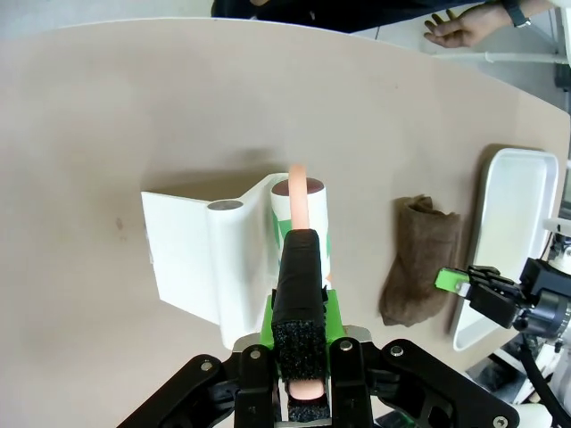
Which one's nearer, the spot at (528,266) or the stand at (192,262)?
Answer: stand at (192,262)
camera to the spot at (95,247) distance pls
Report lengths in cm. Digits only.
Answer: 24
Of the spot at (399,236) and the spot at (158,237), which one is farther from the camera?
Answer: spot at (399,236)
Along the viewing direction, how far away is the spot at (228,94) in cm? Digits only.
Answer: 25
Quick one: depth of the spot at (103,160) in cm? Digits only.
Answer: 23
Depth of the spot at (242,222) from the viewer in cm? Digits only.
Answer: 19
